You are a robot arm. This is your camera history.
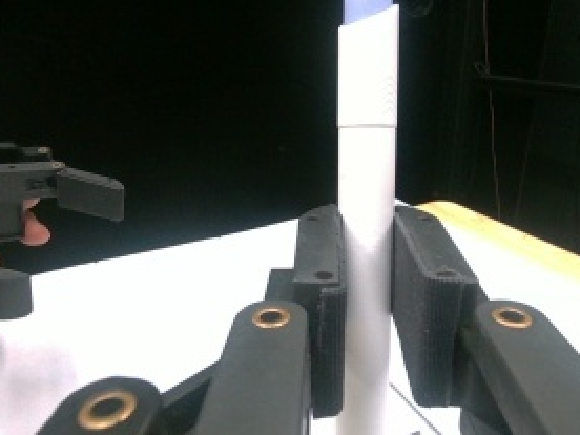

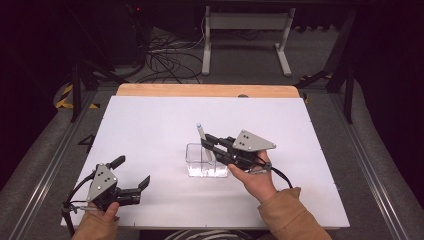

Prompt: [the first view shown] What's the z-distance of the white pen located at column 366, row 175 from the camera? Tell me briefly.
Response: It's roughly 9.4 centimeters from the lens.

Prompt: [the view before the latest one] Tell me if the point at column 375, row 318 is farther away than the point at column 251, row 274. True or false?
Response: false

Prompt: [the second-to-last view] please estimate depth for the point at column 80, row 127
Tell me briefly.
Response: Roughly 87.2 centimeters from the viewpoint.

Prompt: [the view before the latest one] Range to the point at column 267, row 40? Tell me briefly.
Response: It's 100.4 centimeters away.

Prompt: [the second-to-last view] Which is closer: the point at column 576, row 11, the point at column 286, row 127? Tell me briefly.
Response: the point at column 286, row 127

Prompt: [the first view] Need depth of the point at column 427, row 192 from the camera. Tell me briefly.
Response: Around 145.7 centimeters.

